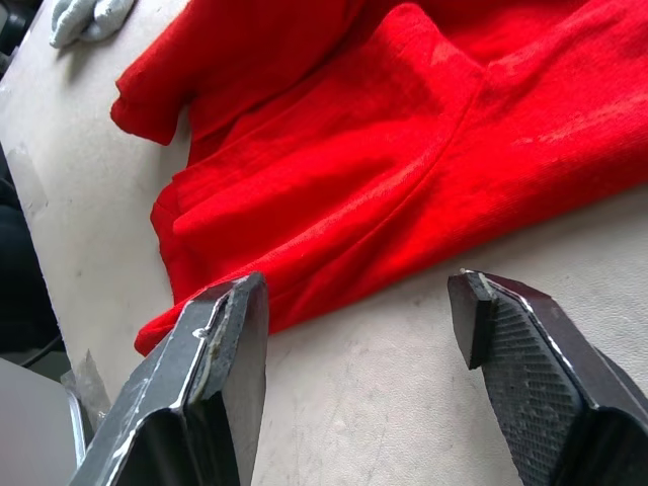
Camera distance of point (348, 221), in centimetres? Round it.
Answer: Point (348, 221) sits about 12 centimetres away.
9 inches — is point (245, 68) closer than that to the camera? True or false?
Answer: true
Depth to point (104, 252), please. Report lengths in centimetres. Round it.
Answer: 24 centimetres, roughly.
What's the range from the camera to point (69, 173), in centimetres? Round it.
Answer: That's 31 centimetres.
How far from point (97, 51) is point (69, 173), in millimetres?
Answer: 128 millimetres or so.
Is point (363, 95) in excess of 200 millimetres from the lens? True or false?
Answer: false
